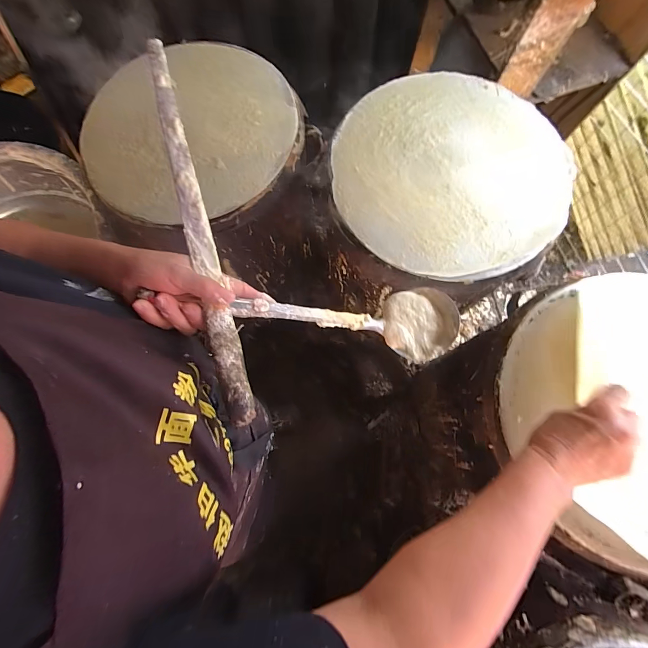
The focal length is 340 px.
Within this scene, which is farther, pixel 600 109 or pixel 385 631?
pixel 600 109

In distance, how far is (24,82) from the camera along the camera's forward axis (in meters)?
1.45

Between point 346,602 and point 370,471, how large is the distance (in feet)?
3.38

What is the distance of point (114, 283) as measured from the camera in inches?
12.96

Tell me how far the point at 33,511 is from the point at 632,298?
67.7 cm

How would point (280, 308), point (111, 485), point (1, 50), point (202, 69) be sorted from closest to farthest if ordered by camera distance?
point (111, 485) → point (280, 308) → point (202, 69) → point (1, 50)

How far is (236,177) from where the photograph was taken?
0.55 metres

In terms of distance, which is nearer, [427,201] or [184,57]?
[427,201]

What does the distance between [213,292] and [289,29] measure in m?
0.99

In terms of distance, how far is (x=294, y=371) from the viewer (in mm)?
1290

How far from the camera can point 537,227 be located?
1.641ft

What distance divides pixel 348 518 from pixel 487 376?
89.3 centimetres

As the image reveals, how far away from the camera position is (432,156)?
1.755ft

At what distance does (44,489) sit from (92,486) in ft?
0.08

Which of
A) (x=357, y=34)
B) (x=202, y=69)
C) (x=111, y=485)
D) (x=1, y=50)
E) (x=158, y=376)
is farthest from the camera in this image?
(x=1, y=50)

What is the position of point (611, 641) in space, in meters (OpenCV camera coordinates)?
(0.333, 0.367, 0.393)

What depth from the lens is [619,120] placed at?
1.02 meters

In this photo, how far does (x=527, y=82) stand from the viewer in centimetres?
70.8

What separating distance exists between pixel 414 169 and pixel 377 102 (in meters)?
0.15

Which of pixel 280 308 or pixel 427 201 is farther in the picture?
pixel 427 201

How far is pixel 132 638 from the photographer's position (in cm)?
18.8

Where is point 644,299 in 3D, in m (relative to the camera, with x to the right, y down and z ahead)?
(0.454, -0.035, 0.480)

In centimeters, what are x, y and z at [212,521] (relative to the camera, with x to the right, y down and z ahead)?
(-9.6, 16.9, 29.1)
